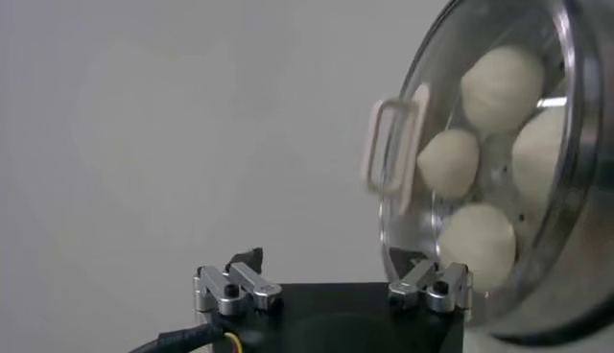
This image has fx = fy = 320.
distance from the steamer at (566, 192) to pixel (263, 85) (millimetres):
526
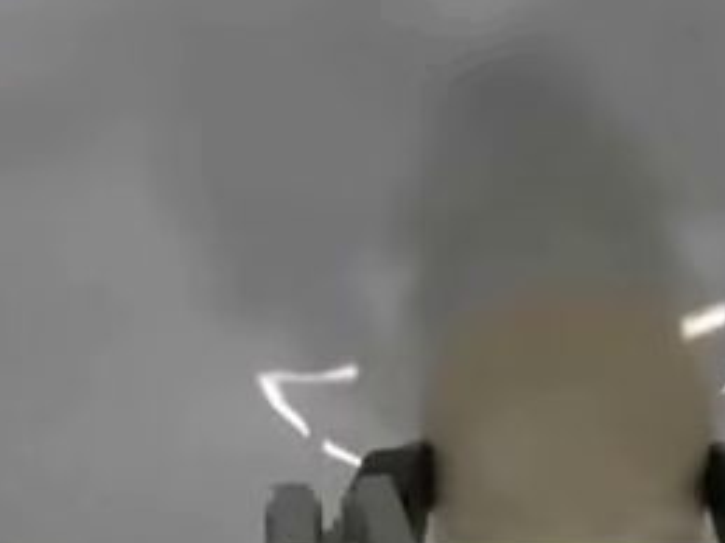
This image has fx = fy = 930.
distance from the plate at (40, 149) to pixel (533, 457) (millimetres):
142
